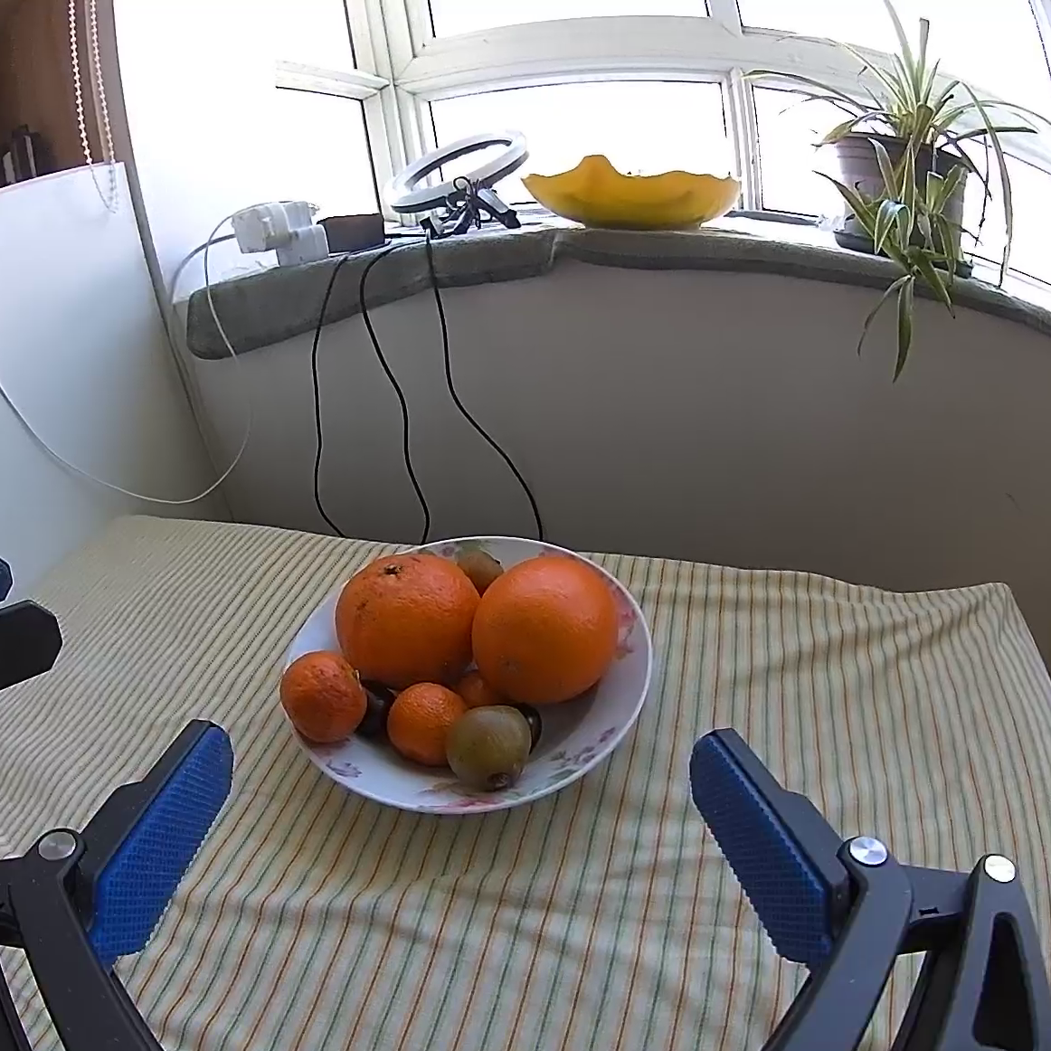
Set the gripper width for the kiwi @ (487,749): how wide is it? (Unit: millimeters) Reply in plain English.

The real width of the kiwi @ (487,749) is roughly 32 mm.

In the actual world, the kiwi @ (487,749) is how far from the white floral plate @ (582,733)? (Unit: millimeters) Reply in plain English.

The distance from the kiwi @ (487,749) to the white floral plate @ (582,733) is 50 mm.

